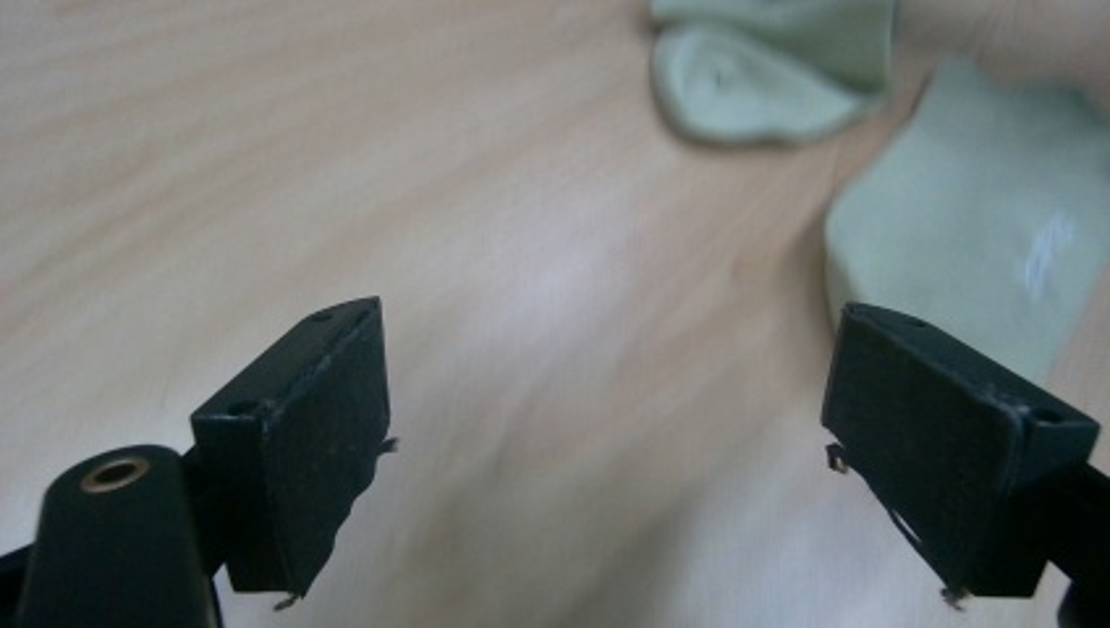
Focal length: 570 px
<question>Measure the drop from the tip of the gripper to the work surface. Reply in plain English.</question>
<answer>The drop is 2.7 cm.</answer>
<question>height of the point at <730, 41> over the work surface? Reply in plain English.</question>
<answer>It's 0.0 cm up.</answer>
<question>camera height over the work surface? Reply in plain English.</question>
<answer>It's 12.3 cm up.</answer>
